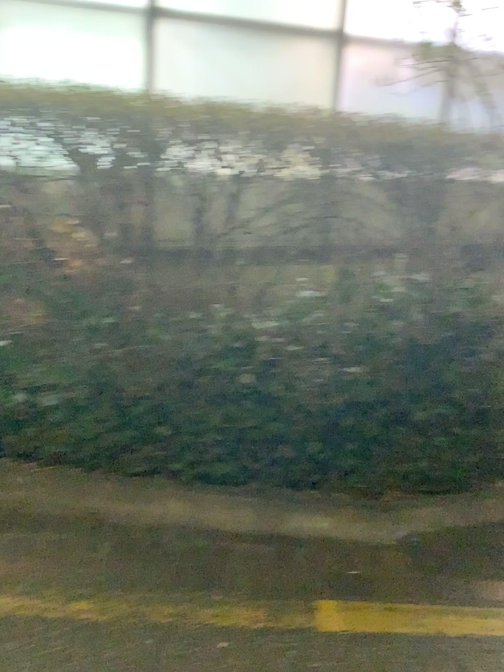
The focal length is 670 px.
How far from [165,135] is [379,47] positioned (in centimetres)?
193

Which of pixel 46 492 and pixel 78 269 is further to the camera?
pixel 46 492

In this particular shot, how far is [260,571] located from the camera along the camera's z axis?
233cm

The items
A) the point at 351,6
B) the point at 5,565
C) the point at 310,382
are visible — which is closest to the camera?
the point at 5,565

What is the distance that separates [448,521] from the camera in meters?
2.62

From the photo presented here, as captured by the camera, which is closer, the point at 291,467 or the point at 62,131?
the point at 62,131

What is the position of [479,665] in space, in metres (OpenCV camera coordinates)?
(0.68, 0.99, 2.02)

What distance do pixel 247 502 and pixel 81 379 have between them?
80cm

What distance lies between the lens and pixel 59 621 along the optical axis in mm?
2028

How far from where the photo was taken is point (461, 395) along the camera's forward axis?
2.52 m

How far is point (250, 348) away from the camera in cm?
252

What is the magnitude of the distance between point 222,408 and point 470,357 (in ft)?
3.09

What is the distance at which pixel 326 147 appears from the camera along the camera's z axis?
7.12 feet

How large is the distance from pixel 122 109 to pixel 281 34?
1.62 metres

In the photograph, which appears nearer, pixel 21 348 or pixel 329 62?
pixel 21 348

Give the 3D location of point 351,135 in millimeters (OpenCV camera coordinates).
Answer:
(325, -658, 2169)

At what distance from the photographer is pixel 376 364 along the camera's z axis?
2.46m

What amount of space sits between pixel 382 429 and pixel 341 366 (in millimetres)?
300

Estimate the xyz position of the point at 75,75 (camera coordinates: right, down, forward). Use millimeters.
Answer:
(-845, -1244, 3173)

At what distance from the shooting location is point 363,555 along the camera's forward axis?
245 centimetres

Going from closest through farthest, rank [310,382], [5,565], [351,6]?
[5,565] → [310,382] → [351,6]

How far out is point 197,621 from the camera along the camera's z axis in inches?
81.7

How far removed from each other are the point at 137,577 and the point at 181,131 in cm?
148
